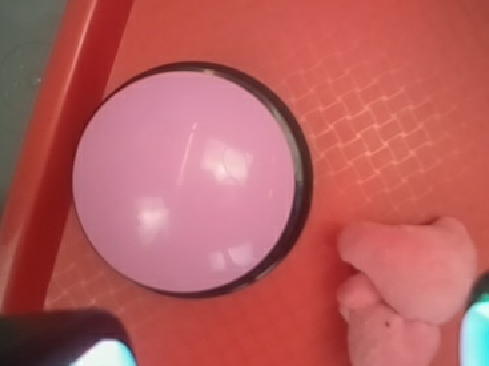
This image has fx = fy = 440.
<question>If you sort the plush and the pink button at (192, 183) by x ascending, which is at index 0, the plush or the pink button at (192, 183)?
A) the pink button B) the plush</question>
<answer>A) the pink button</answer>
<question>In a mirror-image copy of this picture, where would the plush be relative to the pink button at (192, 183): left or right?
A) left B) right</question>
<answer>A) left</answer>
